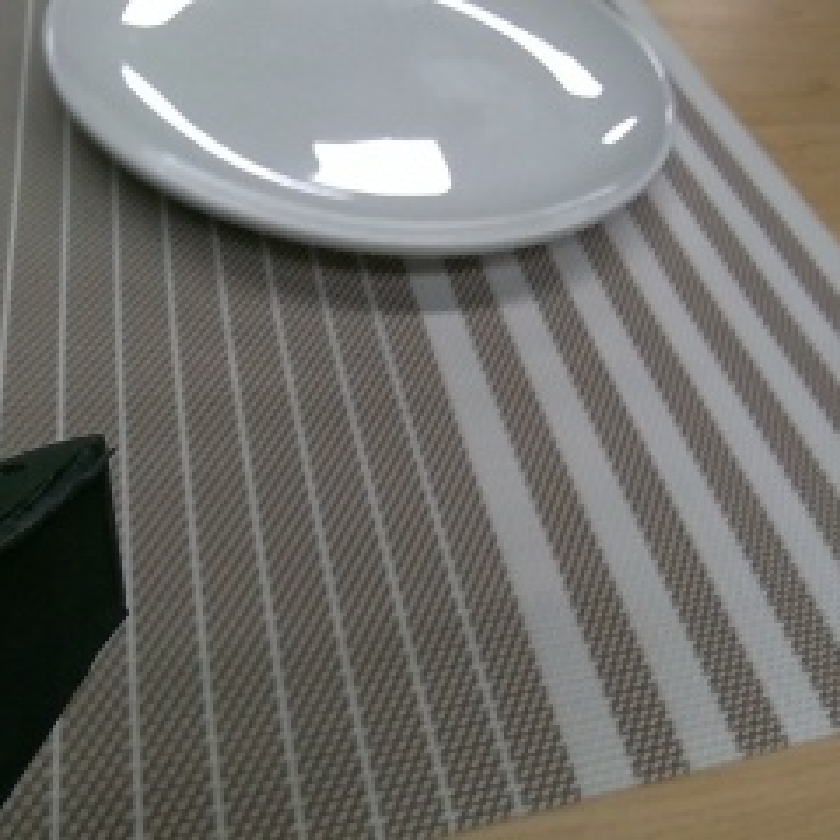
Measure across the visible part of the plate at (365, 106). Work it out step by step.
Real size: about 17.5 cm
Edge pixels: (85, 127), (670, 127)
Size in pixels = 670 - 85 = 585 px
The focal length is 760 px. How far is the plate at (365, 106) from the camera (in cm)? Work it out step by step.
Depth = focal length * real size / size in pixels = 760 * 17.5 / 585 = 22.7 cm
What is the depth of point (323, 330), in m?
0.193
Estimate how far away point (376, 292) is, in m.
0.204
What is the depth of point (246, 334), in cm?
18.9
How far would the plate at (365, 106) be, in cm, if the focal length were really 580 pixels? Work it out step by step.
Depth = focal length * real size / size in pixels = 580 * 17.5 / 585 = 17.4 cm
